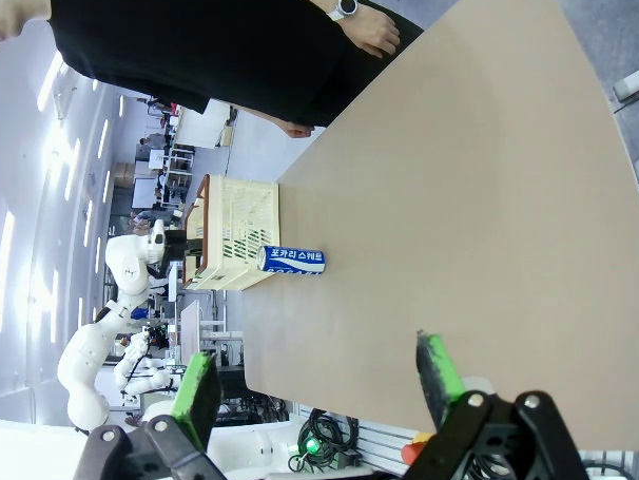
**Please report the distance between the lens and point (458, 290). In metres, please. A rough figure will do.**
Approximately 0.47m.

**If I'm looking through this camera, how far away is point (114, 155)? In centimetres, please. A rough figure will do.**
Approximately 497cm.

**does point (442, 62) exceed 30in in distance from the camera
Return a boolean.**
False

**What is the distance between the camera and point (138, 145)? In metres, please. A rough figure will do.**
Approximately 5.01m.

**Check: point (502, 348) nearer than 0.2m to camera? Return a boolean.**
False

